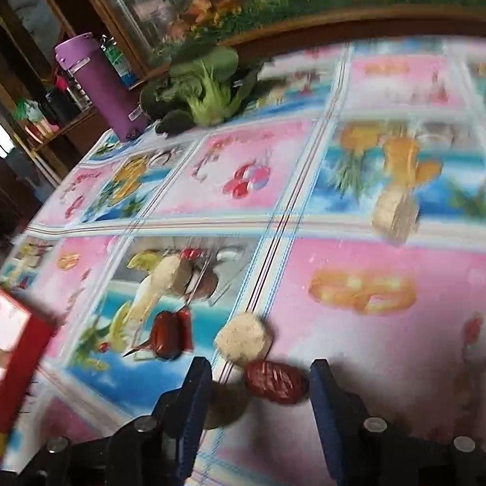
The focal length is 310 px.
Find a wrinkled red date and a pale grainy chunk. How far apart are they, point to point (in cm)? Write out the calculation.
Wrinkled red date: pixel (277, 381), depth ≈ 11.9 cm
Pale grainy chunk: pixel (243, 339), depth ≈ 13.7 cm
Gap in the image plane ≈ 2.0 cm
Depth gap = 13.7 − 11.9 = 1.8 cm
Straight-line distance = √(gap in the image plane² + depth gap²) = √(2.0² + 1.8²) = 2.7 cm
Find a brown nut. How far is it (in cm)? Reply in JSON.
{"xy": [224, 406], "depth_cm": 13.5}
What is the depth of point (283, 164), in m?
0.223
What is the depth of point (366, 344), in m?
0.128
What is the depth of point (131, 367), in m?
0.167
